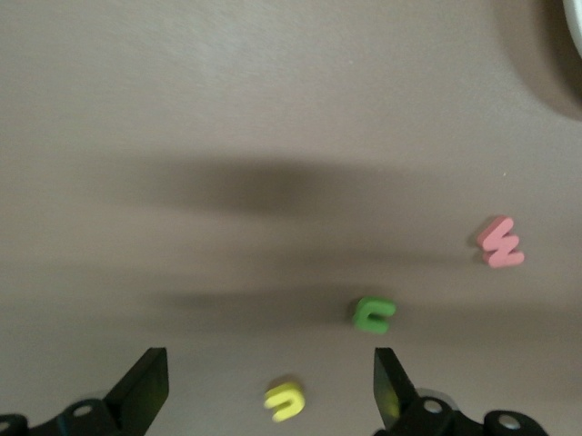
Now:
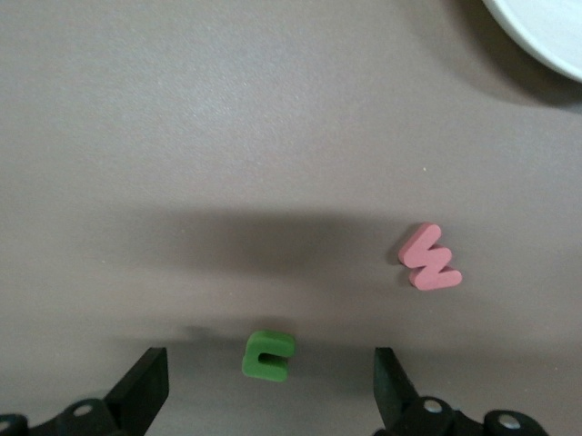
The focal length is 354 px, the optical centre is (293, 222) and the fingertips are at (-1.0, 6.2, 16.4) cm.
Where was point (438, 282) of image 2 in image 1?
[506, 261]
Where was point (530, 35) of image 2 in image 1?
out of view
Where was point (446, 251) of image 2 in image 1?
[515, 238]
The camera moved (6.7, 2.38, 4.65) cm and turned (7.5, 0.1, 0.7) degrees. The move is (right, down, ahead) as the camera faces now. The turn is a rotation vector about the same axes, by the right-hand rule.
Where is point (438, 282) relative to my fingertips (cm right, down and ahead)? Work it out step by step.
In image 1: (506, 261)
Lens distortion: small
Corrected for the turn = (506, 261) rotated by (-7.5, -0.1, -0.7) degrees = (511, 306)
Disparity in x = 511 - 438 = 73 px
Pixels from centre = 511 - 293 = 218 px
Depth = (focal length * move right - pixels from centre * move ahead) / disparity = (354 * 6.7 - 218 * 4.65) / 73 = (2371.8 - 1013.7) / 73 = 1358.1 / 73 = 18.6 cm
Right of the camera = (x - centre x) * depth / focal length = (438 - 293) * 18.6 / 354 = 7.6 cm
Down from the camera = (y - centre y) * depth / focal length = (282 - 222) * 18.6 / 354 = 3.2 cm
From the fingertips = (right, down, depth) - fingertips = (7.6, 3.2, 18.6) - (-1.0, 6.2, 16.4) = (8.6, -3.0, 2.2) cm
Between the fingers? no
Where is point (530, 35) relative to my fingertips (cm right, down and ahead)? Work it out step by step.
In image 1: out of view, so can't triangulate
Estimated depth ~ 14.9 cm
Right of the camera ~ 10.1 cm
Down from the camera ~ -8.0 cm
From the fingertips = (right, down, depth) - fingertips = (10.1, -8.0, 14.9) - (-1.0, 6.2, 16.4) = (11.1, -14.2, -1.5) cm
Between the fingers? no
